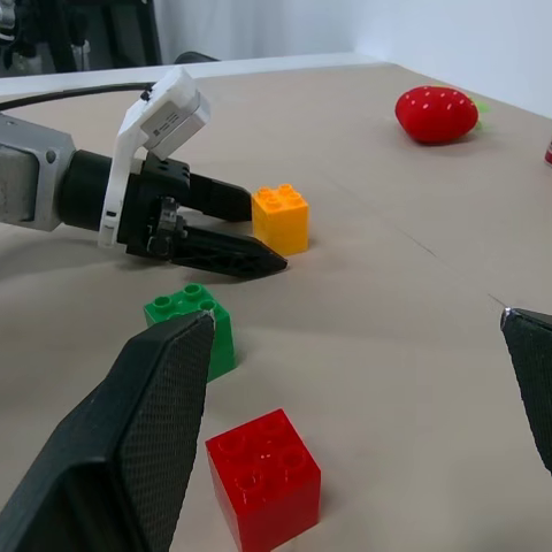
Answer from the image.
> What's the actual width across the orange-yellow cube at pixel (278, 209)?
3.9 cm
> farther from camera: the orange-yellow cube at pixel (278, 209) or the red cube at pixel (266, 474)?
the orange-yellow cube
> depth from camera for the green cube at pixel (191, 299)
21.8 cm
